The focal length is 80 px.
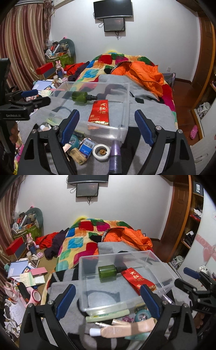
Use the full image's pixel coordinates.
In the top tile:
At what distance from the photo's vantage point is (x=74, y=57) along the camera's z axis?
1.886m

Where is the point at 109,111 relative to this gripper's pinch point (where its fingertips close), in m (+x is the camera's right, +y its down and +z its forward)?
(0.010, 0.036, 0.138)

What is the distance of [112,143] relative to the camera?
0.170m

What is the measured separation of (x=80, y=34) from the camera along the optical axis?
149.9 cm

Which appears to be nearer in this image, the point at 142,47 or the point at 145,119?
the point at 145,119

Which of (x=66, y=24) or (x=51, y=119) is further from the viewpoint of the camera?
(x=66, y=24)

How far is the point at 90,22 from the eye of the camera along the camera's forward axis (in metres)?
1.308

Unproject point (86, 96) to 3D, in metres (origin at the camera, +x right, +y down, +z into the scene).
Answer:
(-0.074, 0.025, 0.297)

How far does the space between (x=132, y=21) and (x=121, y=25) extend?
0.252 m

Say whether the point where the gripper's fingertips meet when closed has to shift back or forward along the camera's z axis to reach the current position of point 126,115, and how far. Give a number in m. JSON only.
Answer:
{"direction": "forward", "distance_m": 0.029}

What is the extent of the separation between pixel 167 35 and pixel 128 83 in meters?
1.779

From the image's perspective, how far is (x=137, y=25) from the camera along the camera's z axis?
1156mm

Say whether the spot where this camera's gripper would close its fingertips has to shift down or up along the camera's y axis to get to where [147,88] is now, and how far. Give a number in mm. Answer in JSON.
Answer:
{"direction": "up", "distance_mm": 41}

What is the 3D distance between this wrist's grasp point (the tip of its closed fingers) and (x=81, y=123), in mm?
71

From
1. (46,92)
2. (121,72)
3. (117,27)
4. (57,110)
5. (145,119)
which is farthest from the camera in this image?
(117,27)

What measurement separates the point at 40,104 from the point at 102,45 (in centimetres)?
176.0

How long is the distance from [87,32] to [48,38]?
3.735ft

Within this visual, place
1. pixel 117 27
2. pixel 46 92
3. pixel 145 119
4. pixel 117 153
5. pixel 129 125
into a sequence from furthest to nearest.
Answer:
pixel 117 27 > pixel 46 92 > pixel 129 125 > pixel 117 153 > pixel 145 119

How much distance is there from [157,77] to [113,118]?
0.456 meters

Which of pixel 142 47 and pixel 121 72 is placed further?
pixel 142 47

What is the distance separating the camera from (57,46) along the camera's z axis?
1504 millimetres

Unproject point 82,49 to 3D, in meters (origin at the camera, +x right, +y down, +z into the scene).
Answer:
(-0.548, -0.925, 1.726)

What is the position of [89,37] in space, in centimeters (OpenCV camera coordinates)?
(-35.2, -111.8, 152.4)

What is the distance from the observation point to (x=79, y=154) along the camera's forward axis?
13.3 centimetres

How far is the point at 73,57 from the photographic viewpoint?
1.881m

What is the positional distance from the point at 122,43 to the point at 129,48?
0.618ft

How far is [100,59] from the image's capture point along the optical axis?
2.801 feet
